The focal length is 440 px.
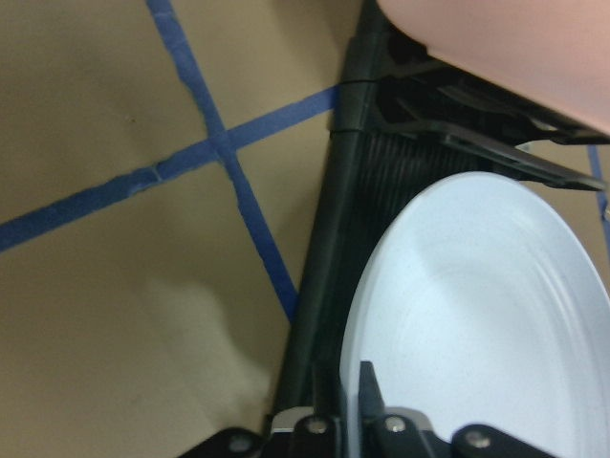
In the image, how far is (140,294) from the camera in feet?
0.640

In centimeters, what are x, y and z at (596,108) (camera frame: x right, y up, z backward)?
(7.3, 3.0, -11.1)

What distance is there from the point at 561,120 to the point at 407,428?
0.164 meters

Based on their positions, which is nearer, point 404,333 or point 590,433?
point 404,333

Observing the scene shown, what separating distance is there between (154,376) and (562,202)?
11.02 inches

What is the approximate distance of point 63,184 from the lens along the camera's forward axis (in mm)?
179

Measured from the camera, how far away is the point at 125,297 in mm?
193

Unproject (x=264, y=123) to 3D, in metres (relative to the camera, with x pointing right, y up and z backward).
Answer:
(-0.019, 0.050, -0.210)

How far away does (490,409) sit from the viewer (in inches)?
8.01

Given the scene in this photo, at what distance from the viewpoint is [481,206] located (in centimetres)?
19.4

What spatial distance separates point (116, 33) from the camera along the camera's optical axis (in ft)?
0.592

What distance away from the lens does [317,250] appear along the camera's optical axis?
21.4 centimetres

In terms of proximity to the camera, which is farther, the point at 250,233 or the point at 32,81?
the point at 250,233

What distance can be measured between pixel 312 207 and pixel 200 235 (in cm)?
5.7

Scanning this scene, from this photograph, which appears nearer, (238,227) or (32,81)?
(32,81)

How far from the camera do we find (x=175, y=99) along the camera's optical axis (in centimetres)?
19.3

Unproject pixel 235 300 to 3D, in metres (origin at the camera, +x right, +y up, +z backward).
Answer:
(-0.033, -0.034, -0.213)

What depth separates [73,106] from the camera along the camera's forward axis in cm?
17.7

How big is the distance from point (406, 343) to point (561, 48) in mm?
124

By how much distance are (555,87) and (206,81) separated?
13.9cm

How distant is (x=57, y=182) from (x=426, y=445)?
16.3 centimetres
